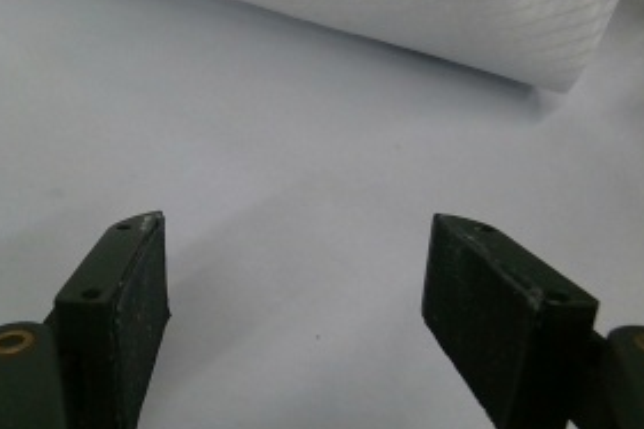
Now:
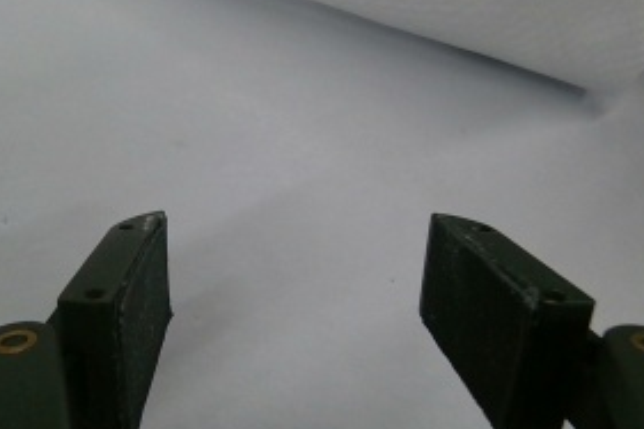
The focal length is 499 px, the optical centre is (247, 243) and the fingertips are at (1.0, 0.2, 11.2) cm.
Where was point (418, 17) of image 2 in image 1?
[351, 13]
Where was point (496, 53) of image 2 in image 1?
[436, 50]
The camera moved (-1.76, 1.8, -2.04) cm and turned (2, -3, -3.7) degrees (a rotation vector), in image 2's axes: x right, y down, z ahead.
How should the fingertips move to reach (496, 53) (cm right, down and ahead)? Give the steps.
Match in image 1: (436, 50)
Lens distortion: small
With the camera's turn undone = (436, 50) rotated by (-2, 3, 3.7) degrees = (476, 79)
Shift in y = 79 − 53 = 26 px
Pixels from centre = 79 − 243 = -164 px
Depth = (focal length × move down − pixels from centre × move ahead) / shift = (499 × 1.8 − (-164) × (-2.04)) / 26 = (898.2 − 334.56) / 26 = 563.64 / 26 = 21.7 cm
Right of the camera = (x − centre x) × depth / focal length = (496 − 247) × 21.7 / 499 = 10.8 cm
Down from the camera = (y − centre y) × depth / focal length = (53 − 243) × 21.7 / 499 = -8.3 cm
Offset = (right, down, depth) − fingertips = (10.8, -8.3, 21.7) − (1.0, 0.2, 11.2) = (9.8, -8.5, 10.5) cm
Between the fingers? no
